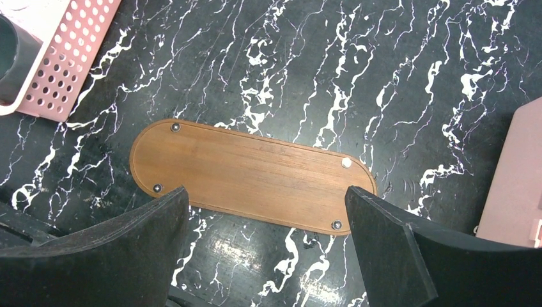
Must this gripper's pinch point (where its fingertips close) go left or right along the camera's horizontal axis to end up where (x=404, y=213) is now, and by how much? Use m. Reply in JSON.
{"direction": "right", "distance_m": 0.057}

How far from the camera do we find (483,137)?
0.379 meters

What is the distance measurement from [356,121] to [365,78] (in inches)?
2.51

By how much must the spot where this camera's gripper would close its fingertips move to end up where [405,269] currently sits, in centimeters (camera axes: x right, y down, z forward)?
(5.0, 1.8, -6.4)

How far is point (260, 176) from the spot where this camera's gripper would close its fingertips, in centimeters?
19.0

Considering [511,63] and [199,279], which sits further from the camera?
[511,63]

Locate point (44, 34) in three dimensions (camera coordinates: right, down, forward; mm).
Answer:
(-299, -160, 361)

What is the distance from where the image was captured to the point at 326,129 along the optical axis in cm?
37.7

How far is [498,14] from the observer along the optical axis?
405mm

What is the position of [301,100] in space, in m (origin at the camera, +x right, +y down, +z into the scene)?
(0.042, -0.077, 0.382)

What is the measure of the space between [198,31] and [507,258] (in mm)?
422

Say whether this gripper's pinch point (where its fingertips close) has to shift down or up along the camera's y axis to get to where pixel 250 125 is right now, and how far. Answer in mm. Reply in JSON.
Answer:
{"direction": "up", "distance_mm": 59}

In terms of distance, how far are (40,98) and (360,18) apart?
428 mm

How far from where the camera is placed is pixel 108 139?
14.59 inches

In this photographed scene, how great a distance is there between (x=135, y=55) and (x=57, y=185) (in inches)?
7.98

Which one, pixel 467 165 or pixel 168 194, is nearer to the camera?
pixel 168 194

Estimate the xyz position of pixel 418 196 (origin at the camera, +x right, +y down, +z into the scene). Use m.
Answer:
(0.196, 0.053, 0.367)

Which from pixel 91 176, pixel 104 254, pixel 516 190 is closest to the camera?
pixel 104 254

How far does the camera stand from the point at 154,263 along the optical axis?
10.3cm

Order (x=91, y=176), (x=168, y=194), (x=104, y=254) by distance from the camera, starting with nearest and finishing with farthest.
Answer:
1. (x=104, y=254)
2. (x=168, y=194)
3. (x=91, y=176)

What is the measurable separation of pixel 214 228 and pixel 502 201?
353 millimetres

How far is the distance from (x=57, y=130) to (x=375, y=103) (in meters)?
0.435

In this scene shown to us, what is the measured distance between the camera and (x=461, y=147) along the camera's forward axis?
376 mm

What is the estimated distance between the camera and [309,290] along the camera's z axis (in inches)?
13.73

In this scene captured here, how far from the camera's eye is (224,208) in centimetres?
33.4

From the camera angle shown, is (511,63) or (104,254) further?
(511,63)

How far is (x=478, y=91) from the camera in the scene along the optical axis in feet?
1.273
